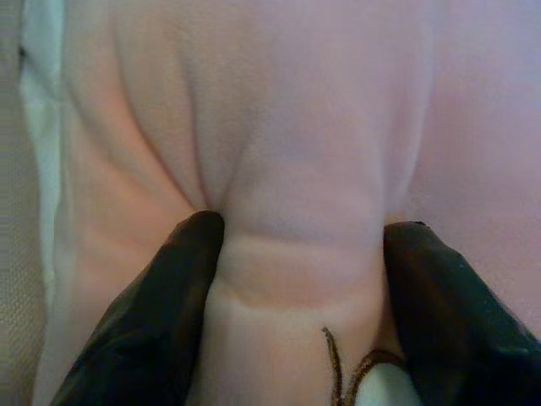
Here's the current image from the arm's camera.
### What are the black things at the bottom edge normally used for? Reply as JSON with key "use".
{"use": "gripping and holding objects"}

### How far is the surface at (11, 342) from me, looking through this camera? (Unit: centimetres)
10.6 centimetres

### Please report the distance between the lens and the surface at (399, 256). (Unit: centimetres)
7.8 centimetres

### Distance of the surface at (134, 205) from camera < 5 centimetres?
no

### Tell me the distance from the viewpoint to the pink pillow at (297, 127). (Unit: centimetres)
7.6 centimetres

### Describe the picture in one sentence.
Two black gripper fingers are pinching a soft pink fabric item that has a brown curved line and a pale patch near the bottom.

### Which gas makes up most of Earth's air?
Nitrogen

